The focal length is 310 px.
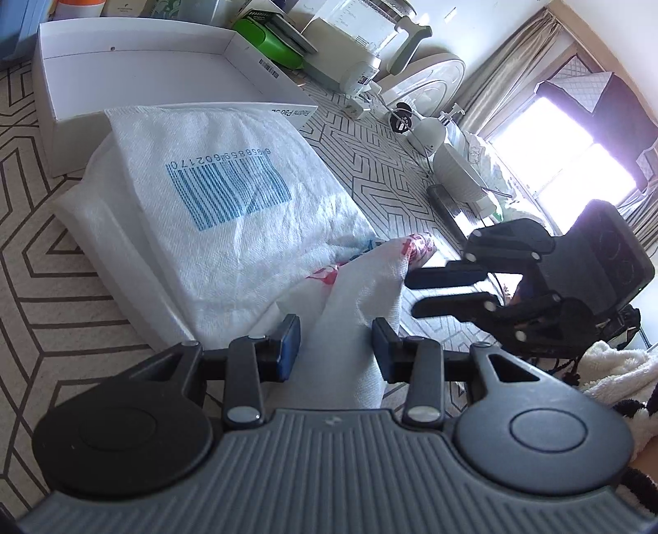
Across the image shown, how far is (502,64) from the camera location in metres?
2.005

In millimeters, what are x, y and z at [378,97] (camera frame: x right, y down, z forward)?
(120, -403, 709)

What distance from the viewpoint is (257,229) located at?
16.4cm

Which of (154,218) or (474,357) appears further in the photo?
(154,218)

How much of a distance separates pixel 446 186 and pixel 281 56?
0.379 m

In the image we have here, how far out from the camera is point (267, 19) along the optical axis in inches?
14.57

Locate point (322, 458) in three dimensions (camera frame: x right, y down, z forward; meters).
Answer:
(-0.002, 0.036, 0.046)

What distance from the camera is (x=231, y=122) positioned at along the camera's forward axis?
18.0 centimetres

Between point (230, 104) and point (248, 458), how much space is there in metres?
0.226

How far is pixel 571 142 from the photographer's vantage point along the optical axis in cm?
205.9

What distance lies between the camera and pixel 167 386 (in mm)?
63

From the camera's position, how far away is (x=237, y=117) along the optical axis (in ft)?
0.617

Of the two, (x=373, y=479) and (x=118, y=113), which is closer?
(x=373, y=479)

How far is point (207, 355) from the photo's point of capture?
0.304 feet

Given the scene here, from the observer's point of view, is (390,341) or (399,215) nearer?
(390,341)

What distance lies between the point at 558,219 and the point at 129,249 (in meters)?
3.189

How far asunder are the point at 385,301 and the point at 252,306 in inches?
2.86

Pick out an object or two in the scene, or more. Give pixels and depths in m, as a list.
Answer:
- white shopping bag [230,213]: 0.152 m
- dispenser [428,127]: 0.621 m
- open white box [136,73]: 0.212 m
